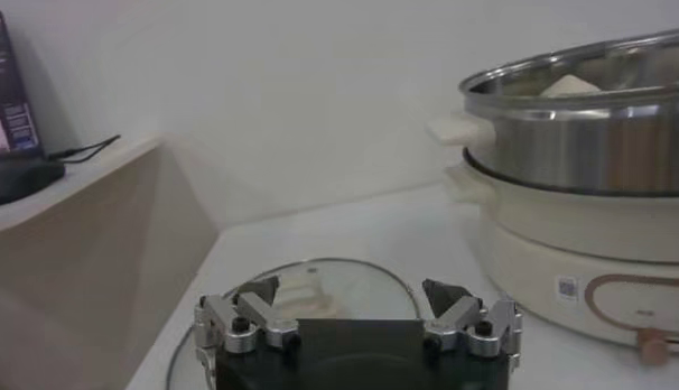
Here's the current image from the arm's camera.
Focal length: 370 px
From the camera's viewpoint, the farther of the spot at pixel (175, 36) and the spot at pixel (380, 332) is the spot at pixel (175, 36).
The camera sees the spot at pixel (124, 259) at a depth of seventy-eight centimetres.
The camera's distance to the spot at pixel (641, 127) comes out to twenty-three centimetres.
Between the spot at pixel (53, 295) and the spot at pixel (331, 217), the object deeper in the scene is the spot at pixel (53, 295).
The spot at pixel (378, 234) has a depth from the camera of fifty-eight centimetres.
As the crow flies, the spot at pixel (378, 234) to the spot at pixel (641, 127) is thirty-eight centimetres.
